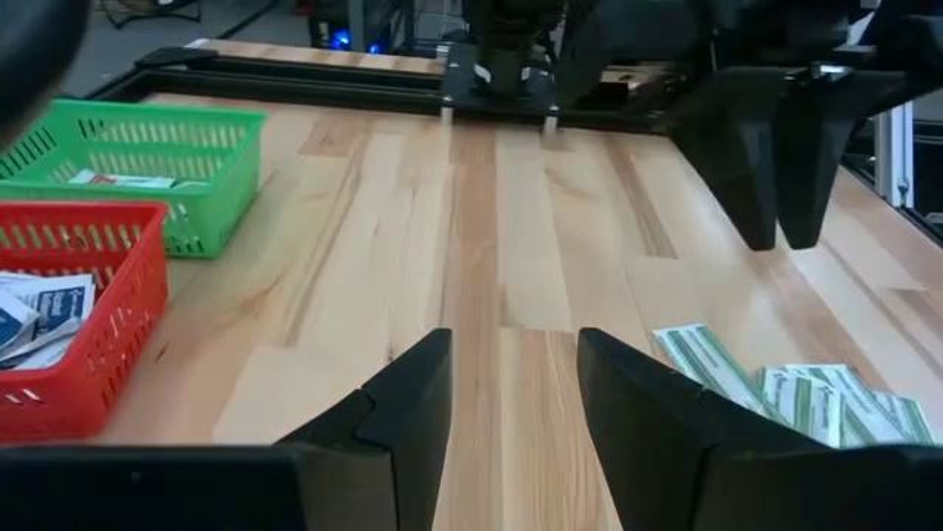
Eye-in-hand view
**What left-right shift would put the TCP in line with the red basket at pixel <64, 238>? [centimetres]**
Roughly 23.0 cm to the left for the red basket at pixel <64, 238>.

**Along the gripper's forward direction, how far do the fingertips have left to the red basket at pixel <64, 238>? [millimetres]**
145 mm from the fingertips.

